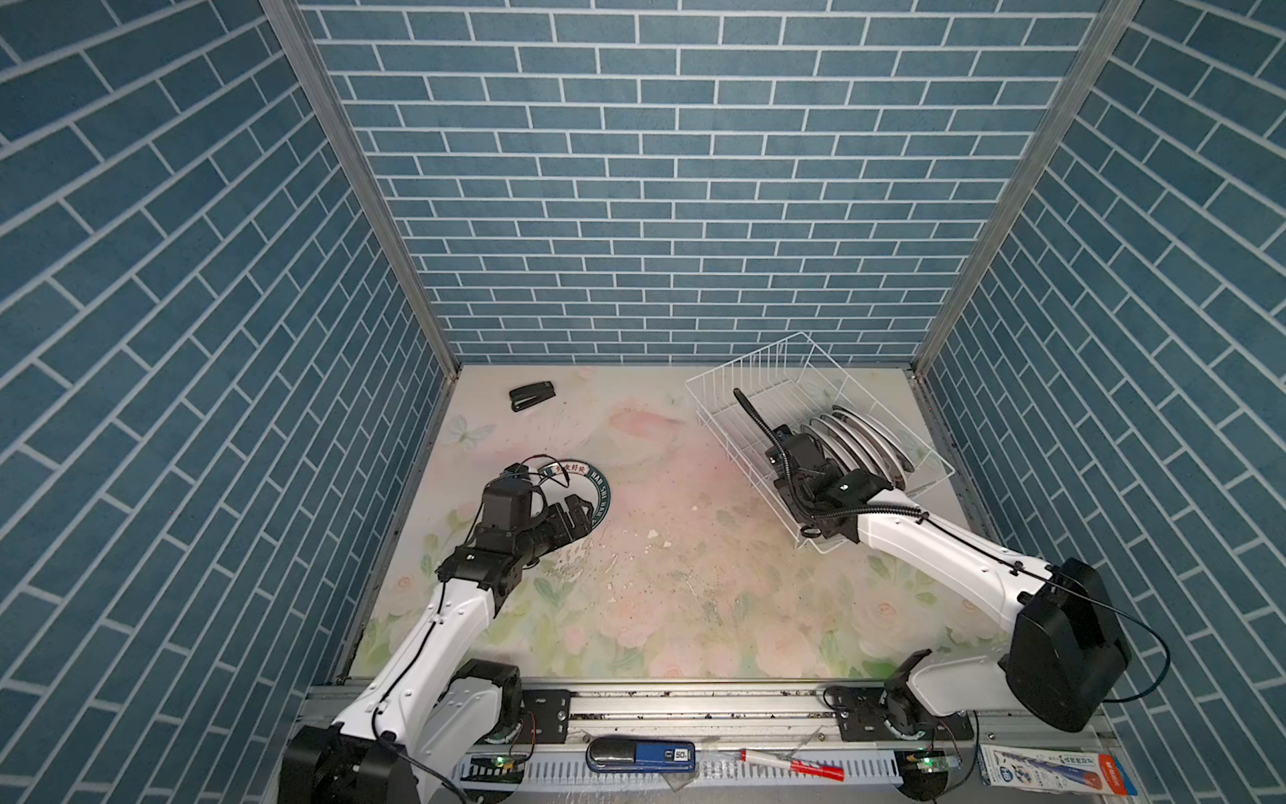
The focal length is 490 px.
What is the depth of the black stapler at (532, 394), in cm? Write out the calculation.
True span ~ 11.0 cm
Endpoints: (509, 402), (555, 387)
Apparent span = sqrt((555 - 509)**2 + (402 - 387)**2) = 48 px
Distance = focal length * true span / apparent span = 490 * 11.0 / 48 = 112.3 cm
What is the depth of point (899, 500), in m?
0.572
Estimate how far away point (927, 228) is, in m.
0.990
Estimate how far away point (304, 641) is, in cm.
76.5
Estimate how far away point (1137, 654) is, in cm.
70.1
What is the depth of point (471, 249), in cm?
102.2
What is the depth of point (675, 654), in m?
0.815
